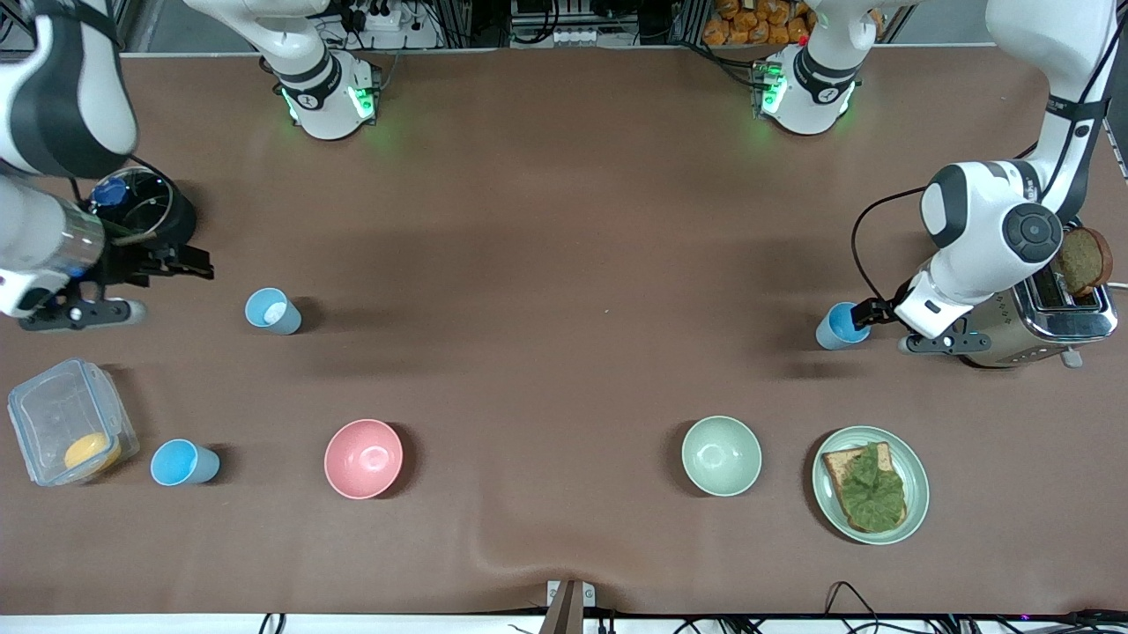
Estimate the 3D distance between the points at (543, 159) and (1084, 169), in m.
0.875
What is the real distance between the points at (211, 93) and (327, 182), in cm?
39.1
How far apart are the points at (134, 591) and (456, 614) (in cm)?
54.4
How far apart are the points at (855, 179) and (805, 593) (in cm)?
81.7
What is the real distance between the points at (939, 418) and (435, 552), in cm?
92.0
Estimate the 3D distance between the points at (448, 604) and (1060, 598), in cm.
98.9
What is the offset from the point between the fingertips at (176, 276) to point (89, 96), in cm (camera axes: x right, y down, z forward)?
11.5, -13.8, -28.8
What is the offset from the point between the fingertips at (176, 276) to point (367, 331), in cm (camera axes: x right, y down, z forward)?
15.3, 8.4, 32.7
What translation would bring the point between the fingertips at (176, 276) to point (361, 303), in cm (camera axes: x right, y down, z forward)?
13.3, 2.9, 34.9
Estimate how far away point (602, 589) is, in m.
0.943
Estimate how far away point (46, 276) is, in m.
0.592
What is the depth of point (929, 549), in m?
0.970
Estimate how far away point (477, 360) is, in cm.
110.3
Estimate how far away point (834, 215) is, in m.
1.192
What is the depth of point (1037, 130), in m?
1.258
